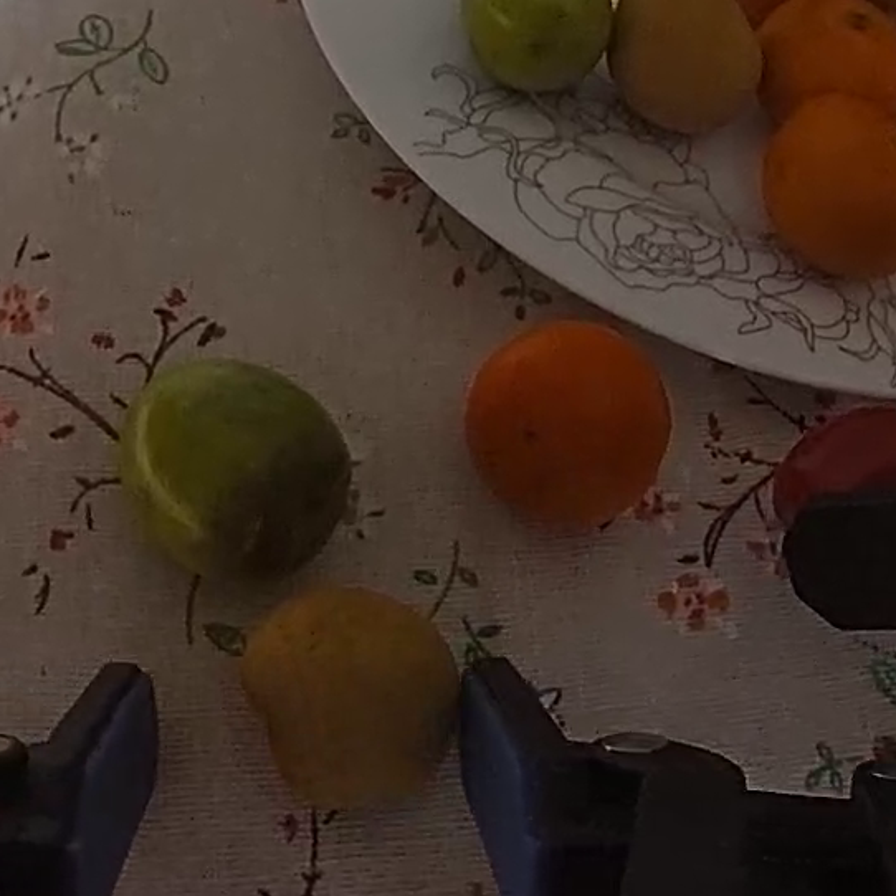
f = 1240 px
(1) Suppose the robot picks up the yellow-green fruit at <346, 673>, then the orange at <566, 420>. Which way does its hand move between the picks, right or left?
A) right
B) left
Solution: A) right
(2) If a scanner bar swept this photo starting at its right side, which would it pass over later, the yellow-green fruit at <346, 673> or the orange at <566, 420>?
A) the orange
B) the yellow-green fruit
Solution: B) the yellow-green fruit
